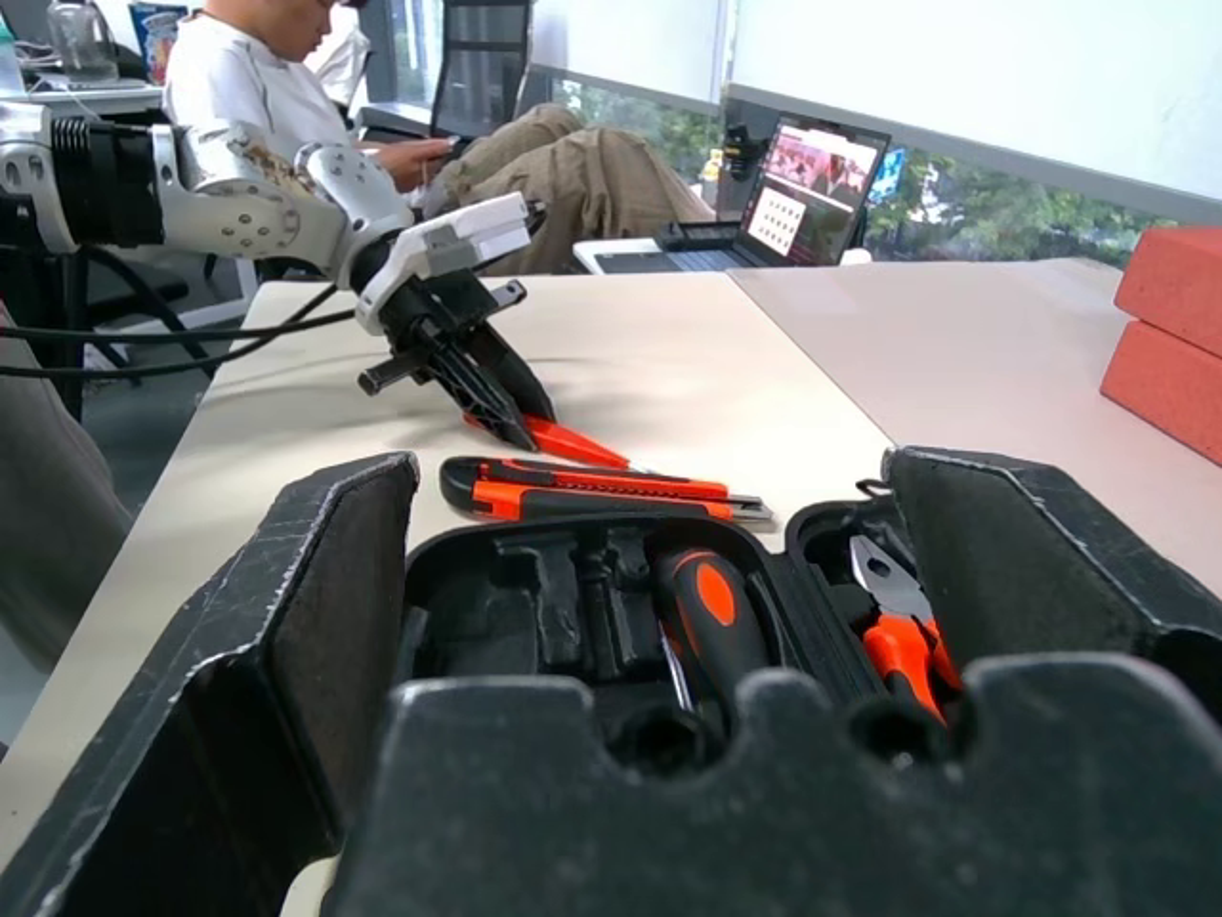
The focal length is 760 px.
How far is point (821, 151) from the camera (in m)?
0.96
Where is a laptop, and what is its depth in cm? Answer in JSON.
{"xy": [821, 163], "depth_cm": 95.9}
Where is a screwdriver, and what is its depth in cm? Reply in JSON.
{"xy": [701, 587], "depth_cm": 27.7}
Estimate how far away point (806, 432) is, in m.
0.44
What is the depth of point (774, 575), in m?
0.28
